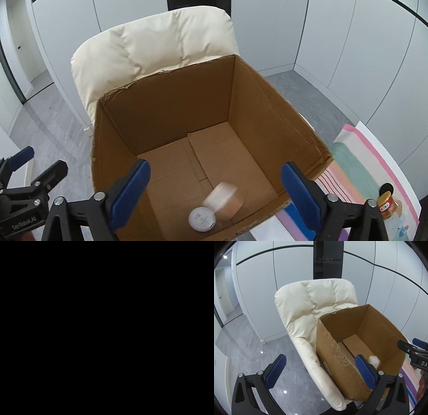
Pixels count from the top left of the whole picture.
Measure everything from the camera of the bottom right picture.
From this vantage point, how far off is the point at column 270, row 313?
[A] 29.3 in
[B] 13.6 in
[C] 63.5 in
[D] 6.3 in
[A]
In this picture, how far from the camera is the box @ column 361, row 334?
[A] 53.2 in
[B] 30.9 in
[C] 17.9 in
[C]
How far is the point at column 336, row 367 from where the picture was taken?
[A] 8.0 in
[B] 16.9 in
[A]
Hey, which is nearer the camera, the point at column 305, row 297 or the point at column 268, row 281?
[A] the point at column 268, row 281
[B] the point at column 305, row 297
[B]
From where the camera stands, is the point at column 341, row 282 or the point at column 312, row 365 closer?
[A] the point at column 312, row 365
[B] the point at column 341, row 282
[A]
